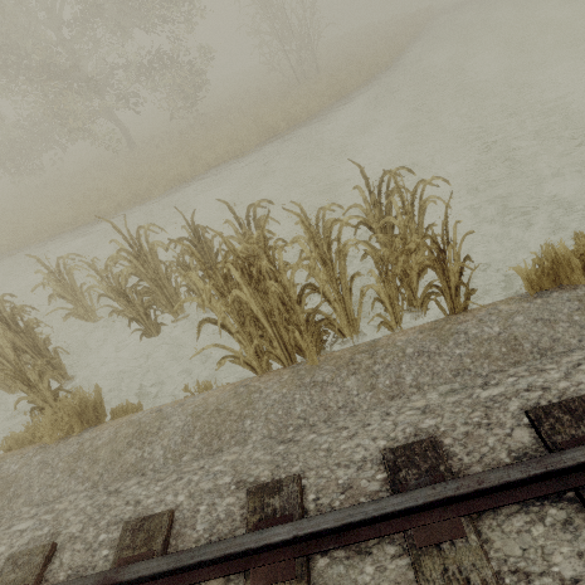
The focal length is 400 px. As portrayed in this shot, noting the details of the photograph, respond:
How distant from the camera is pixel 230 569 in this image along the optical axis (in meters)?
2.32

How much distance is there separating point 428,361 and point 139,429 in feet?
9.57

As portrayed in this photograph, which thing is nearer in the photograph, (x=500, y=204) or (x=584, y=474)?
(x=584, y=474)

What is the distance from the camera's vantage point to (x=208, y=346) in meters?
4.58

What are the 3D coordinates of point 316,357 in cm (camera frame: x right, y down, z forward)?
(25, 67, 401)

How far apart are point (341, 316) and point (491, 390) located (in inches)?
87.8

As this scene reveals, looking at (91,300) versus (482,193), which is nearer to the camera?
(482,193)

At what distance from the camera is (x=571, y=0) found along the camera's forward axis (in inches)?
782

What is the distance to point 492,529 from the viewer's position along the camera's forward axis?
2.05 metres

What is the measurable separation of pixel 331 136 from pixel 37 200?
15.4m

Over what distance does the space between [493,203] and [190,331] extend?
562 centimetres

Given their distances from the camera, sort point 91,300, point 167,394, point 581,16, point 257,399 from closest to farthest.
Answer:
1. point 257,399
2. point 167,394
3. point 91,300
4. point 581,16

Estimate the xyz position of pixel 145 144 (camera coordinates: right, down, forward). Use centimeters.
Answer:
(-806, -806, 2372)

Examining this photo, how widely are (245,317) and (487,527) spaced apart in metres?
2.85

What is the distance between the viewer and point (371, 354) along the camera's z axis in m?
3.81

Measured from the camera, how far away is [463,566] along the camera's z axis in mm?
1916

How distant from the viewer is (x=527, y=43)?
1560 centimetres

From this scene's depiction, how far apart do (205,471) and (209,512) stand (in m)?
0.40

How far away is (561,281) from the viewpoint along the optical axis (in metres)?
3.79

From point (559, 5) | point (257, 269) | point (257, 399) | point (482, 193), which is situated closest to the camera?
point (257, 399)

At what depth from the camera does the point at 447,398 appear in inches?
116

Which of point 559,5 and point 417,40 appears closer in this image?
point 559,5

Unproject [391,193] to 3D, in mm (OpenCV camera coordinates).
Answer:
(1356, -1316, 5524)
